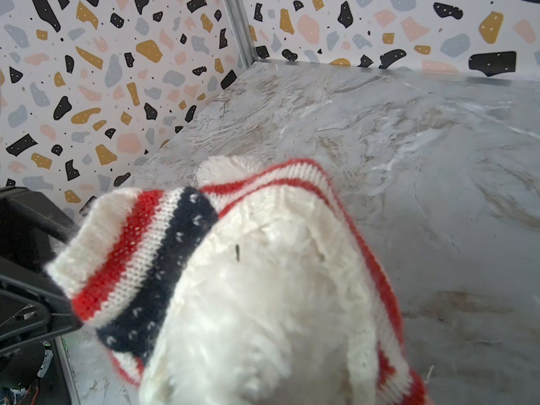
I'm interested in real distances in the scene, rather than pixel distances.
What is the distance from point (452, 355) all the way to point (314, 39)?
2.006 ft

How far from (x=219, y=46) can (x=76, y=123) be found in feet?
1.36

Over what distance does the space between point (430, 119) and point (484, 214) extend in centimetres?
17.2

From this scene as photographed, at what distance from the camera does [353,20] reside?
0.60 metres

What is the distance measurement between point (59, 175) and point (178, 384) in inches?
27.09

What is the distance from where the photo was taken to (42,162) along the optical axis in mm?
536

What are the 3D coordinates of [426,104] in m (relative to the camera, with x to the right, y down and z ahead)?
(0.235, -0.141, 0.501)

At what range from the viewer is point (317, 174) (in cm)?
10.3

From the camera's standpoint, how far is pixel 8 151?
48.7 centimetres

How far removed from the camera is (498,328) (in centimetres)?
29.6

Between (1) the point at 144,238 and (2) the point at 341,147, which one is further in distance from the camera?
(2) the point at 341,147

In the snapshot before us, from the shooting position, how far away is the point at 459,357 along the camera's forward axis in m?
0.29

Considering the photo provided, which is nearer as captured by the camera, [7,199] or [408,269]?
[7,199]

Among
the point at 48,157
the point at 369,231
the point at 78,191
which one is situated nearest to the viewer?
the point at 369,231

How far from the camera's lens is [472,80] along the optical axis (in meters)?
0.52

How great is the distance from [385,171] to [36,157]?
26.11 inches

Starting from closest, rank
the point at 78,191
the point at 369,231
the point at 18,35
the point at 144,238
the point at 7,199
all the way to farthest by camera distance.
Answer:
the point at 144,238
the point at 7,199
the point at 369,231
the point at 18,35
the point at 78,191

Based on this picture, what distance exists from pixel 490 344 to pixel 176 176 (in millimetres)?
507

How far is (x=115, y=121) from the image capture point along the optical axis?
62.2 cm

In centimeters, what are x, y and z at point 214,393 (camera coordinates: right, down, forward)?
(-1.2, 3.9, 5.9)

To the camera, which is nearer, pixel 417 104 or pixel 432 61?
pixel 417 104

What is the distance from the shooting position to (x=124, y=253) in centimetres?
8.9

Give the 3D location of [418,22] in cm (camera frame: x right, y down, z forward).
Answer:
(23.8, -27.9, 53.8)
